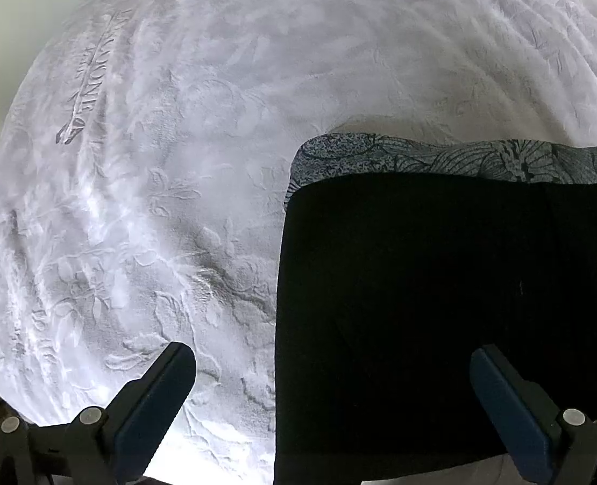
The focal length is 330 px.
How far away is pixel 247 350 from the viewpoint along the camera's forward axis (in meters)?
0.217

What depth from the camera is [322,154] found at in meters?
0.193

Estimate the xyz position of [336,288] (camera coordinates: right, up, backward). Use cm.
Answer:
(1.8, -2.2, -15.9)

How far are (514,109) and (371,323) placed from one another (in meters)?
0.237

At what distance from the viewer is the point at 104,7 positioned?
395 millimetres

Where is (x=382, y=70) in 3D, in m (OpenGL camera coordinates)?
(0.072, 0.154, -0.262)

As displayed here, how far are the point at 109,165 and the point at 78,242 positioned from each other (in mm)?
83

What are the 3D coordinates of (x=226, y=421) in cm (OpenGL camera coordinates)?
(-5.3, -12.4, -20.5)

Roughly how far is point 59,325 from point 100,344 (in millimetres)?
69

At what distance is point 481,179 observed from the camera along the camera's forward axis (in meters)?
0.173

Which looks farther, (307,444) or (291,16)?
(291,16)

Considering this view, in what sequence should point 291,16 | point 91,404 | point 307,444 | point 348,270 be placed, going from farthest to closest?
point 291,16
point 91,404
point 348,270
point 307,444

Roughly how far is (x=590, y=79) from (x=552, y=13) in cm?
10.9

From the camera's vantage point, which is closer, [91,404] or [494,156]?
[494,156]

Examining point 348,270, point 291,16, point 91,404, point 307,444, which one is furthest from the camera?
point 291,16

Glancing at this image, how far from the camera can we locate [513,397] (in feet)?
0.221

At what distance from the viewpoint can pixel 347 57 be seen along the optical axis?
271 mm

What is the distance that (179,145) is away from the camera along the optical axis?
282mm

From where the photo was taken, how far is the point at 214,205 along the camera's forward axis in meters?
0.258

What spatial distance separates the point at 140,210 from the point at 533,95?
0.377 metres

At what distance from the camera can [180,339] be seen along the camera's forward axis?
0.231 metres

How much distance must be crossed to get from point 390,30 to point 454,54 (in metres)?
0.067
